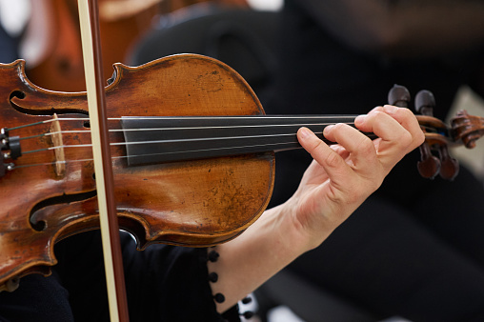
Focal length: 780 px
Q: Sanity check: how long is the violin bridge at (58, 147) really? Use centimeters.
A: It's about 4.3 cm long.
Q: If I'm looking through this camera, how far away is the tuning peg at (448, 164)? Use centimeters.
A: Looks like 69.9 cm.
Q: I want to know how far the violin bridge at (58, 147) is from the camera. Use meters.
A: The camera is 0.539 m from the violin bridge at (58, 147).
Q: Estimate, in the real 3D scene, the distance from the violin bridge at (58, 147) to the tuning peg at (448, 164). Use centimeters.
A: Straight line: 35.0 cm.
